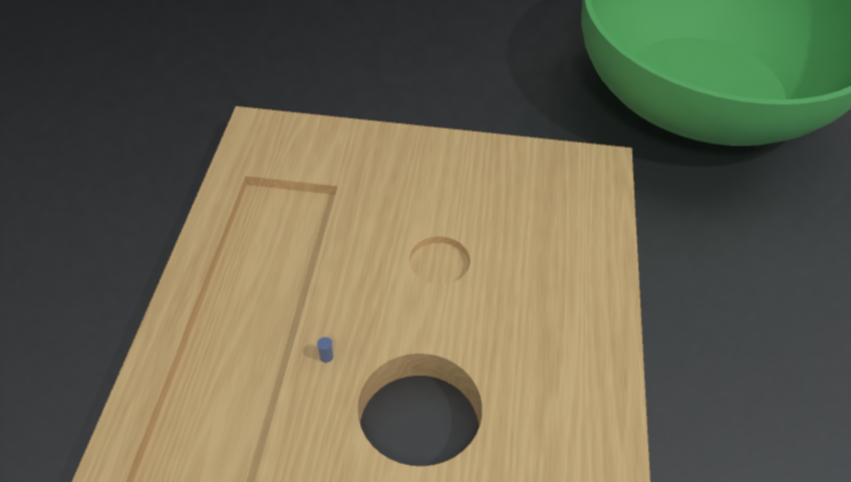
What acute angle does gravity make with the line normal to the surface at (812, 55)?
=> 45 deg.
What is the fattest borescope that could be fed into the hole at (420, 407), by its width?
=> 38 mm.
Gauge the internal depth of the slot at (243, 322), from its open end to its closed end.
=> 5 mm.
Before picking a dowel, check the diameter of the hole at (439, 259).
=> 21 mm.
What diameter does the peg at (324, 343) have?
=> 5 mm.
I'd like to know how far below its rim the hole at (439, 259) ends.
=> 4 mm.
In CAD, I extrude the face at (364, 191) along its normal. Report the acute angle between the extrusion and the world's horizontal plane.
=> 90 deg.
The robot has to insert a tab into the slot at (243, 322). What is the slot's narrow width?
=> 36 mm.
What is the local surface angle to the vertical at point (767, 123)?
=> 8 deg.
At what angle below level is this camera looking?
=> 50 deg.
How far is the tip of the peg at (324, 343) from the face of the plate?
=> 8 mm.
